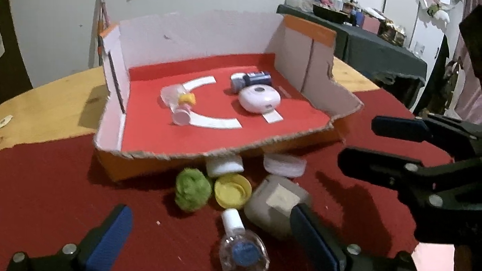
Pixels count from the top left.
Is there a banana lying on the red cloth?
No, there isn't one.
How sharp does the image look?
The image is somewhat soft and grainy, though the main objects can still be made out.
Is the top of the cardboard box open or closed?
It is open.
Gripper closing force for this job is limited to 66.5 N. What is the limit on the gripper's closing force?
The gripper's closing force is limited to 66.5 N.
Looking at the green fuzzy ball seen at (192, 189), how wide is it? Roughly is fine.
Somewhere near 3 cm.
